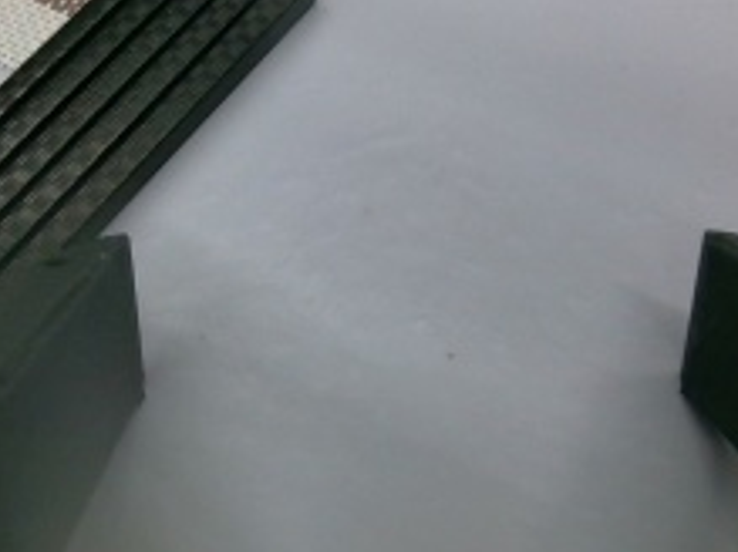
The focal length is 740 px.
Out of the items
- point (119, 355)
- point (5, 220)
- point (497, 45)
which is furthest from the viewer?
point (497, 45)

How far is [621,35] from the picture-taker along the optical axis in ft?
0.428

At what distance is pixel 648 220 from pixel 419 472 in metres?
0.053

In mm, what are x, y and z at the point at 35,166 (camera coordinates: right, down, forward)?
(-52, -17, 112)

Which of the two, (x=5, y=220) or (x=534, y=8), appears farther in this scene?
(x=534, y=8)

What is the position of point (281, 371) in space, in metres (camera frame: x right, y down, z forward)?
(-0.012, 0.013, 0.104)

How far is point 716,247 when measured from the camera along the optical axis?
0.277 feet

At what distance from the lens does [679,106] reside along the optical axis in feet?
0.408

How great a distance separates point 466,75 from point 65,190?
0.226 feet

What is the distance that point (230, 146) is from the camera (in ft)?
0.390

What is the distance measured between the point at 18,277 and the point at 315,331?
4.3cm

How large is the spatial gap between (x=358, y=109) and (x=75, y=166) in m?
0.047

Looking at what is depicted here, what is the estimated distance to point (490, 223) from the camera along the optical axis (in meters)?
0.114

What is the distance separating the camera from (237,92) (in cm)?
12.4

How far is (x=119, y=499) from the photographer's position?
96 mm

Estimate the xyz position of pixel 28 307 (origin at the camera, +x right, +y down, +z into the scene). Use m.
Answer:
(-0.032, 0.003, 0.069)

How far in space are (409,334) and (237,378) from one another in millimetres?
25

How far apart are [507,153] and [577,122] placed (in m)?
0.014

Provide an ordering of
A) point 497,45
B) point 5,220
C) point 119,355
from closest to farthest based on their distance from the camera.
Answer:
point 119,355, point 5,220, point 497,45

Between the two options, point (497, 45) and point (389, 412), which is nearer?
point (389, 412)

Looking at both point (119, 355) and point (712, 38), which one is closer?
point (119, 355)

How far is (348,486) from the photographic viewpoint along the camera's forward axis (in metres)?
0.098

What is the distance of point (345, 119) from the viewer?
12.2cm
